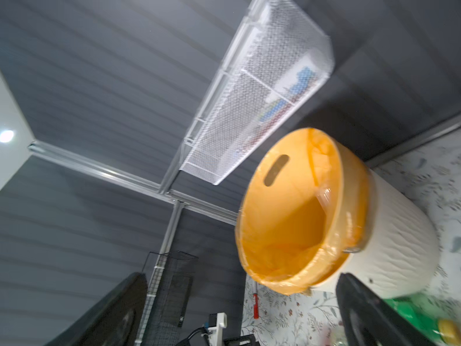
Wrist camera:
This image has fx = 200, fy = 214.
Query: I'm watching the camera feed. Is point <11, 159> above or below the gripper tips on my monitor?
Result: above
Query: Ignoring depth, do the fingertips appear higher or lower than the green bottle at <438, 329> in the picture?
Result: higher
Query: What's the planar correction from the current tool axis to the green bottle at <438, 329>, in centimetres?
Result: 30.6 to the right, then 25.4 down
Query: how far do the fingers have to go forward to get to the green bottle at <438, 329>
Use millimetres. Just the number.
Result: 104
